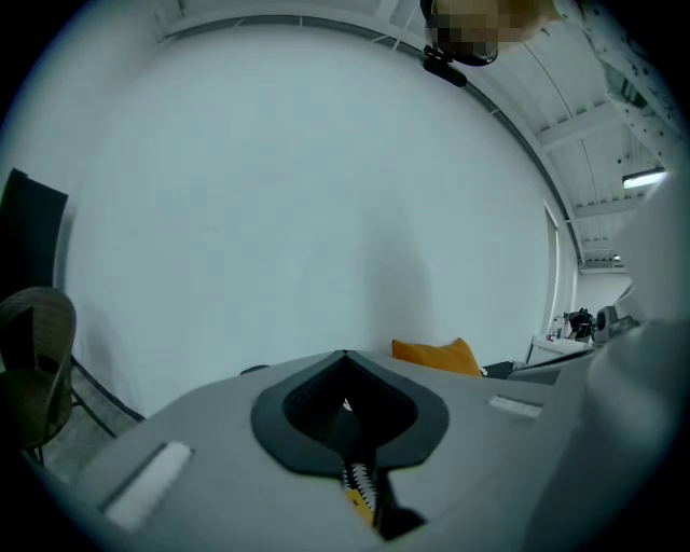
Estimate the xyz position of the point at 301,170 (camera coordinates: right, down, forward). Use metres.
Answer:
(-0.133, -0.319, 0.444)

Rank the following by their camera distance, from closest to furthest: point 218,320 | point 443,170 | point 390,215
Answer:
point 218,320
point 390,215
point 443,170

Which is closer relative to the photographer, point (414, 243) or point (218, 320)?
point (218, 320)

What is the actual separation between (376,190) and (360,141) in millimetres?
204

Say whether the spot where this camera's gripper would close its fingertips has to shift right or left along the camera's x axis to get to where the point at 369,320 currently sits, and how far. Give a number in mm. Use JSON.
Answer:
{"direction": "right", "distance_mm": 69}

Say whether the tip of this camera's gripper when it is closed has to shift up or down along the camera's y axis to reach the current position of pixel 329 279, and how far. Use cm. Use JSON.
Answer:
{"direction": "up", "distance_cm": 3.7}

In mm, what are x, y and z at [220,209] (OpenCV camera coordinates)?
(-362, -189, 390)

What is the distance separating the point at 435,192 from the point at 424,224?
163 millimetres

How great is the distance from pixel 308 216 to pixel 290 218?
0.053 m

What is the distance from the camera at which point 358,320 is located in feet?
1.588

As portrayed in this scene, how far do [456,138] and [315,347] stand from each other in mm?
1174

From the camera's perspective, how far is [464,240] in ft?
1.945

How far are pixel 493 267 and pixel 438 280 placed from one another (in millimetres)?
409

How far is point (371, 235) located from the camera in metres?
0.495

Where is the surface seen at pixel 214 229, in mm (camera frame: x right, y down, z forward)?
(-376, -130, 387)

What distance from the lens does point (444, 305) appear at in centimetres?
56.4

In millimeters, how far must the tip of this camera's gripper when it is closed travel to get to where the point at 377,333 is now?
424

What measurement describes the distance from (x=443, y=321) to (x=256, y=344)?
25.88 inches

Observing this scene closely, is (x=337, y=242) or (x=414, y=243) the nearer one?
(x=337, y=242)

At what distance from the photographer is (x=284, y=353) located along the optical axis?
0.432m

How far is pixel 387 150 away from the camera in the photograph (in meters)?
0.513

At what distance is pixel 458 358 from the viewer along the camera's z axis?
1.542 ft

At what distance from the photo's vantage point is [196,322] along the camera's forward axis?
372mm

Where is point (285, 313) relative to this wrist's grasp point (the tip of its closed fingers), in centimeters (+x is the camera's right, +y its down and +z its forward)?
(-17.5, 5.6, 32.6)

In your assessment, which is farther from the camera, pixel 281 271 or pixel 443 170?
pixel 443 170

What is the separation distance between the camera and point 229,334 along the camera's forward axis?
39.6cm

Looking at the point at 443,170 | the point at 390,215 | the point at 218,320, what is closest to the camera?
the point at 218,320
